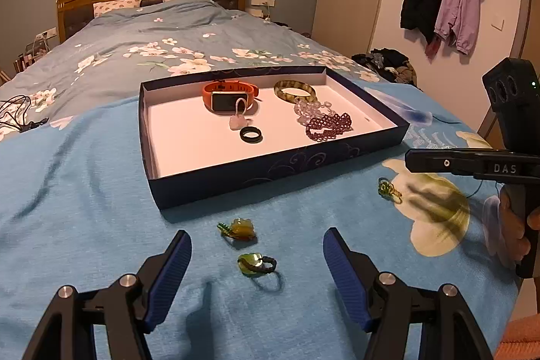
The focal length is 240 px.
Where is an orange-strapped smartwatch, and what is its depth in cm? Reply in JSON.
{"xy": [221, 94], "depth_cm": 25.9}
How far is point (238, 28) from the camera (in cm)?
115.7
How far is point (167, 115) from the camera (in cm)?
26.3
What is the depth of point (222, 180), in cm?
17.5
